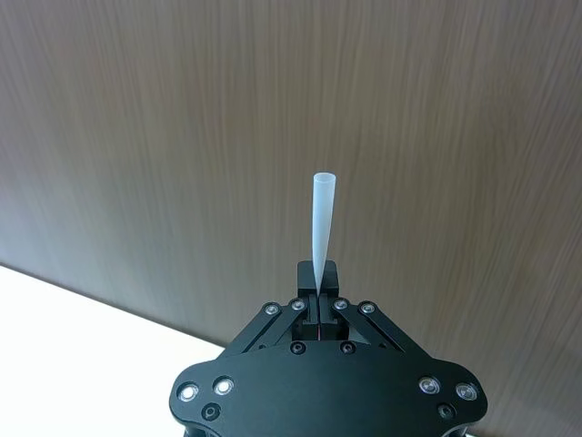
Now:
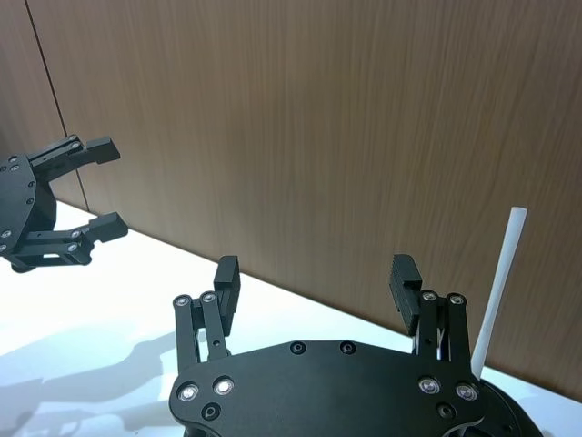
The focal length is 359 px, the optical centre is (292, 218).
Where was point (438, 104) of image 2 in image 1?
[289, 176]
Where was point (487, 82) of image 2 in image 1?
[328, 161]
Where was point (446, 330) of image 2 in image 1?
on the gripper
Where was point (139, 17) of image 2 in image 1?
out of view
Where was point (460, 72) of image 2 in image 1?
[304, 149]
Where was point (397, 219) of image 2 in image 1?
[268, 275]
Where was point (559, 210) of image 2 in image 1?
[399, 274]
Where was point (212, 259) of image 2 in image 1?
[106, 302]
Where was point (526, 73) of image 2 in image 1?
[358, 156]
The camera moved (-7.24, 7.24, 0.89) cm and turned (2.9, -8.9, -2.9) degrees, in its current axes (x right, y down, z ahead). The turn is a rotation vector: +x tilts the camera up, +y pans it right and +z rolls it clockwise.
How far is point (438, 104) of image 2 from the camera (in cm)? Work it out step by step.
In image 1: (289, 176)
Lens distortion: small
Corrected for the turn = (289, 176) rotated by (-2.9, 8.9, 2.9) degrees = (347, 195)
Disparity in x = 347 - 438 = -91 px
Pixels from centre = 347 - 292 = 55 px
Depth = (focal length · move right - pixels from centre · move ahead) / disparity = (359 · (-7.24) - 55 · 0.89) / (-91) = (-2599.16 - 48.95) / (-91) = -2648.11 / (-91) = 29.1 cm
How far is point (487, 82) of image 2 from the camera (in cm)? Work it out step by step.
In image 1: (328, 161)
Lens distortion: small
Corrected for the turn = (328, 161) rotated by (-2.9, 8.9, 2.9) degrees = (388, 182)
Disparity in y = 182 - 82 = 100 px
Pixels from centre = 182 - 218 = -36 px
Depth = (focal length · move down - pixels from centre · move ahead) / disparity = (359 · 7.24 - (-36) · 0.89) / 100 = (2599.16 - (-32.04)) / 100 = 2631.2 / 100 = 26.3 cm
